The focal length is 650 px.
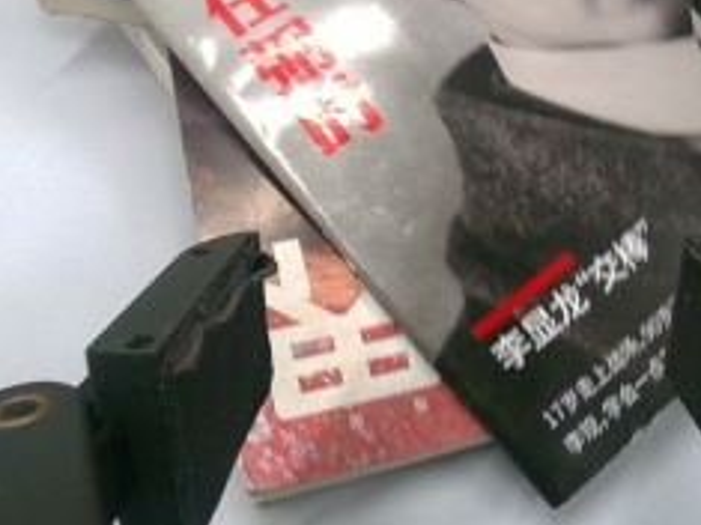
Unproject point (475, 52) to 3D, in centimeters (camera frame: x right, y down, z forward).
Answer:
(3.3, -5.4, 16.6)

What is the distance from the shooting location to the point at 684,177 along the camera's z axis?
0.16 metres

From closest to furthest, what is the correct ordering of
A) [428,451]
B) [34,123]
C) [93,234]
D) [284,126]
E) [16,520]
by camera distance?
[16,520] < [428,451] < [284,126] < [93,234] < [34,123]

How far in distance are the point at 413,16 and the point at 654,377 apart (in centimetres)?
10.8

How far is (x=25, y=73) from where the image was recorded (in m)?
0.21

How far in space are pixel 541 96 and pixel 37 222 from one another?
5.35 inches

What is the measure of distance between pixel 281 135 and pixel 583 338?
3.33 inches

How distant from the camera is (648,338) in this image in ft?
0.47

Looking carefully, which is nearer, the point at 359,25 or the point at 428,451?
the point at 428,451

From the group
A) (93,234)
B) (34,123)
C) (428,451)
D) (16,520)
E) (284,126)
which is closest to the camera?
(16,520)

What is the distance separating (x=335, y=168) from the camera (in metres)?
0.15

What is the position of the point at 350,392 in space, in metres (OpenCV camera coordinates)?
(0.000, 0.028, 0.138)

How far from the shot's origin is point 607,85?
0.17 meters

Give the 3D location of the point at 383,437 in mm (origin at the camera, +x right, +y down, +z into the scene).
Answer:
(7, 37, 135)

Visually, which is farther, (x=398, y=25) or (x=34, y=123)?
(x=34, y=123)

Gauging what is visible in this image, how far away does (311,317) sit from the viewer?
0.474 feet

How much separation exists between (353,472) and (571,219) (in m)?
0.08

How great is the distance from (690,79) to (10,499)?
0.18 meters

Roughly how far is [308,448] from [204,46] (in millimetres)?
100

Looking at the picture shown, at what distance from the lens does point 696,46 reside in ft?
0.56

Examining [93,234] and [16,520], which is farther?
[93,234]

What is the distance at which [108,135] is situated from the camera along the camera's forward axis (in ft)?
0.66

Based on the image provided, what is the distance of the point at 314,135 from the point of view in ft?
0.51
